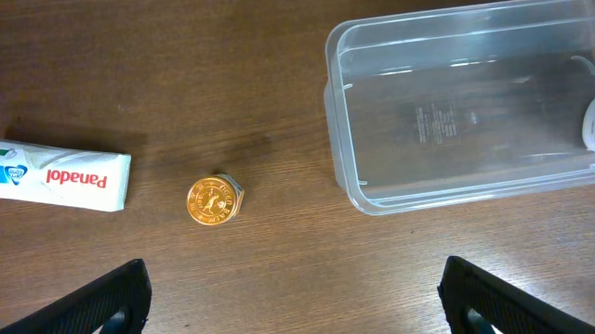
Straight-line range from the fingertips to the container at x=459, y=92: 0.292 m.
